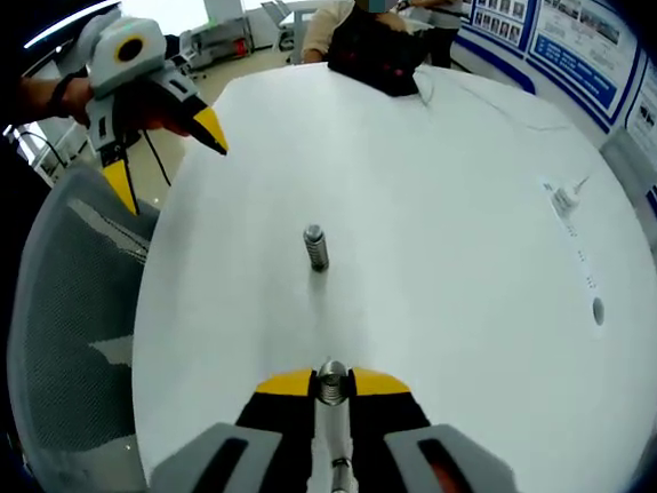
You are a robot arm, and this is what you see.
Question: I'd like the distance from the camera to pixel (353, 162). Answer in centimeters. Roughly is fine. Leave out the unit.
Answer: 29

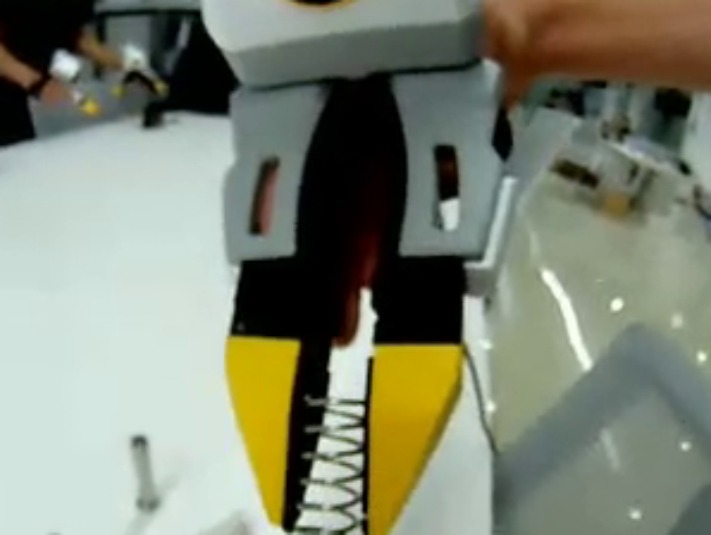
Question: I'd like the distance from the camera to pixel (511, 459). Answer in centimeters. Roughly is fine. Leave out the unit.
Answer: 36

